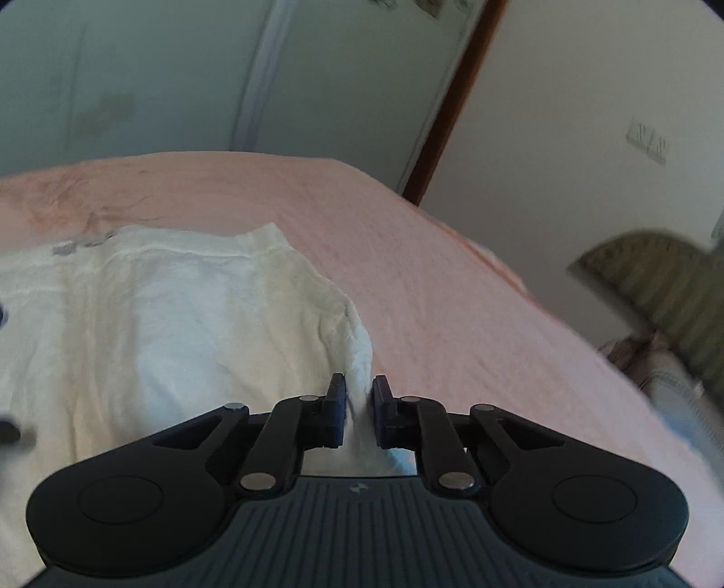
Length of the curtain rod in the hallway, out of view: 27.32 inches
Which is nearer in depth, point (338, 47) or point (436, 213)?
Point (338, 47)

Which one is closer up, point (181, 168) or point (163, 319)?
Point (163, 319)

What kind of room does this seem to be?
A bedroom

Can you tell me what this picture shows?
A black two-fingered gripper holds part of a white garment over a pink-covered bed, with a pale wall and light-coloured panels behind.

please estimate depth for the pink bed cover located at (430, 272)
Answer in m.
0.370 m

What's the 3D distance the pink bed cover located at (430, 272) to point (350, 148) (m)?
0.906 m

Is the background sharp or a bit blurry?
A bit blurry

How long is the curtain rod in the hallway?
The curtain rod in the hallway is 27.32 inches long.

